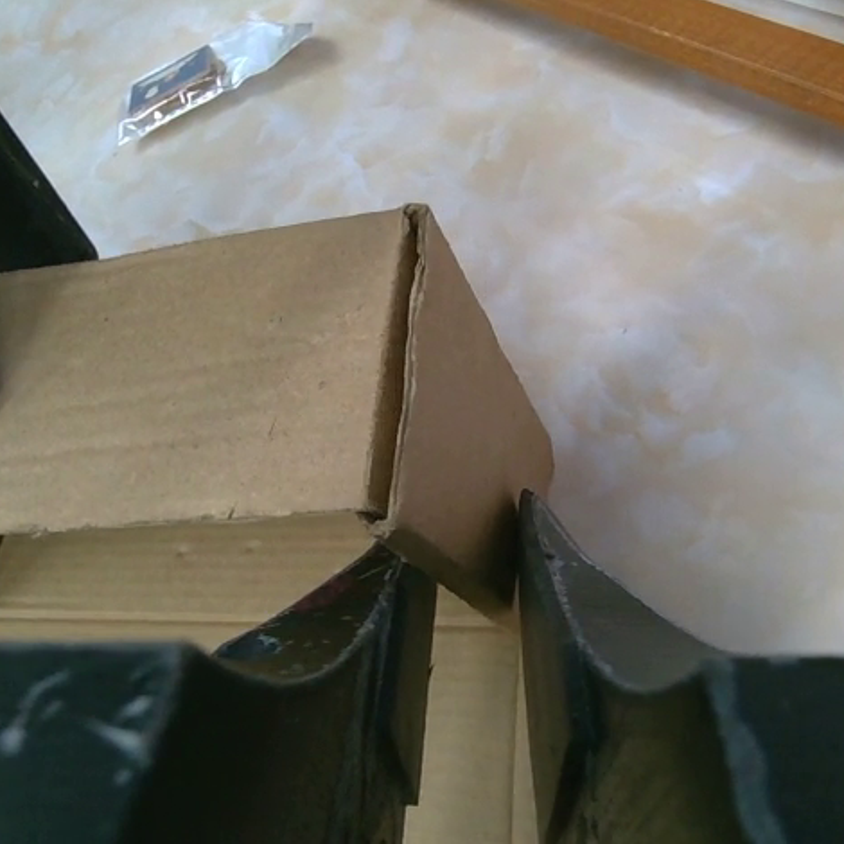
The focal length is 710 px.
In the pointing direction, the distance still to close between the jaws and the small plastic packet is 22.7 centimeters.
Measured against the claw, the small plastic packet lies left.
